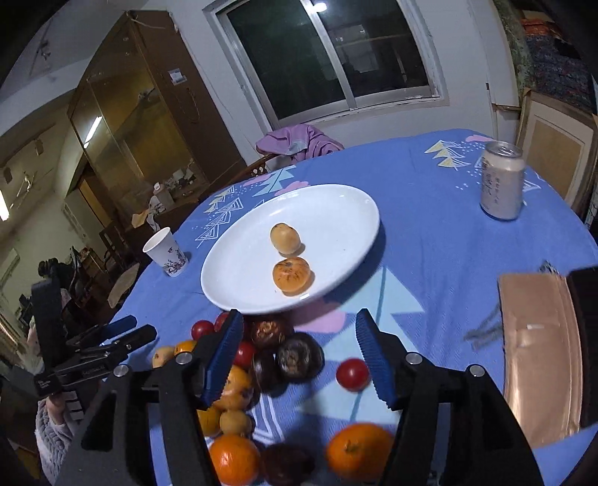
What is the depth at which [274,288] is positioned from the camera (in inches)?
10.84

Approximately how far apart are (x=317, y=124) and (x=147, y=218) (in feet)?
4.195

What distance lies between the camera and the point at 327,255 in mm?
283

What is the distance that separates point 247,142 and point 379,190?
1.312 meters

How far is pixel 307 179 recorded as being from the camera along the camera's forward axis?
0.502 m

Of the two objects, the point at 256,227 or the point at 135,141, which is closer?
the point at 256,227

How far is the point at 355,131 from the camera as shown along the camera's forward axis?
47.12 inches

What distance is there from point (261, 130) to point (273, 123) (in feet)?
0.438

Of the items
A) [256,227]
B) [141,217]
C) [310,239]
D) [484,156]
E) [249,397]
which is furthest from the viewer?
[141,217]

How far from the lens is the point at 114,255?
61.57 inches

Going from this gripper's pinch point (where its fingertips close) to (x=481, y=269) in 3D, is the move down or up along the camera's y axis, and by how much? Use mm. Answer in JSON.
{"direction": "up", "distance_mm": 22}

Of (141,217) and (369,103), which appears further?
(141,217)

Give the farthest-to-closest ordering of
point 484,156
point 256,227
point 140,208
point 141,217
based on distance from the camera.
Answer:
point 140,208 > point 141,217 > point 256,227 > point 484,156

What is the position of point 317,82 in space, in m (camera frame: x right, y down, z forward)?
(0.104, -1.076, 1.139)

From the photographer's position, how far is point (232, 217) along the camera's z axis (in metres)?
0.514

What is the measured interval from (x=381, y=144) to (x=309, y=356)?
1.684 feet

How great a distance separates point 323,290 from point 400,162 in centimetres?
35.1

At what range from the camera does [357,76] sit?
1.028 metres

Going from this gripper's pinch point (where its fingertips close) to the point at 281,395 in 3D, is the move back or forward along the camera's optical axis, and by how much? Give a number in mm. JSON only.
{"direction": "forward", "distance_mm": 49}

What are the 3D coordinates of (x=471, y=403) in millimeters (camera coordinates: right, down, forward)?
(51, 44, 43)

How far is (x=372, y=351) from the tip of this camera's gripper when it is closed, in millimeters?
53

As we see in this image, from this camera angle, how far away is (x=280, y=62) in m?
1.082

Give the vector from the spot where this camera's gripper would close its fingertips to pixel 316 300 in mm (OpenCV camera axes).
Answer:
(16, 12, 117)

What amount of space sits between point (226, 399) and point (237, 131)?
1.554 m

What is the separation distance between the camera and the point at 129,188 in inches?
57.10

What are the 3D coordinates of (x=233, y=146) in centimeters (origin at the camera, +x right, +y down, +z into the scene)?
(-45.4, -73.1, 138.1)
